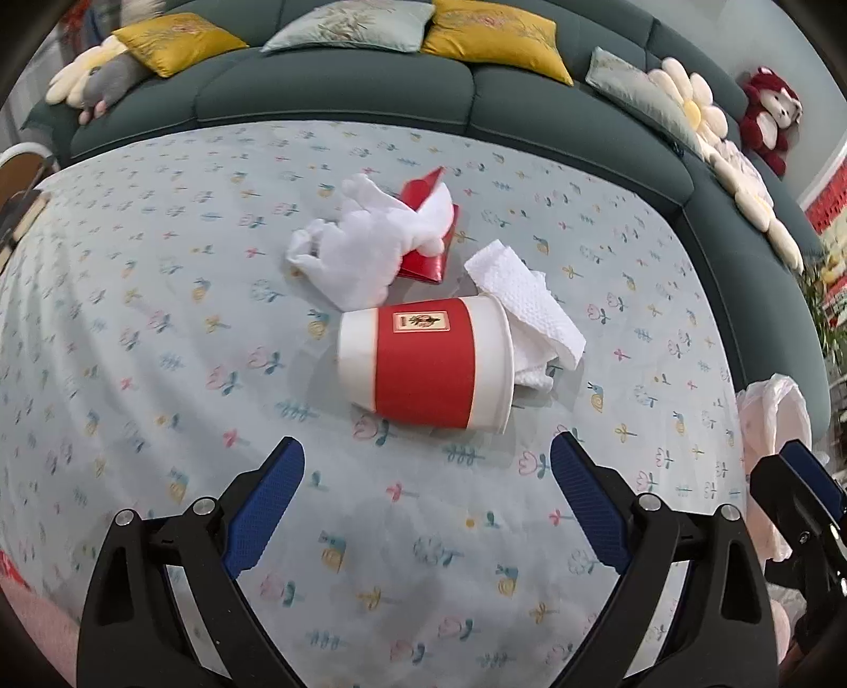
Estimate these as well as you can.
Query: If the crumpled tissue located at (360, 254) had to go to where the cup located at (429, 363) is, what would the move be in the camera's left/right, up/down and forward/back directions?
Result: Right by 4.0 cm, then down by 6.1 cm, then back by 2.8 cm
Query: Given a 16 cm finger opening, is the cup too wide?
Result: No
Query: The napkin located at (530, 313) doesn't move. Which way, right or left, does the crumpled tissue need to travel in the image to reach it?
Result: Right
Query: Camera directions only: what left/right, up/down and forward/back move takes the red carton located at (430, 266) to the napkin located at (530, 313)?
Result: Right by 6.0 cm, then down by 3.5 cm, then back by 3.2 cm
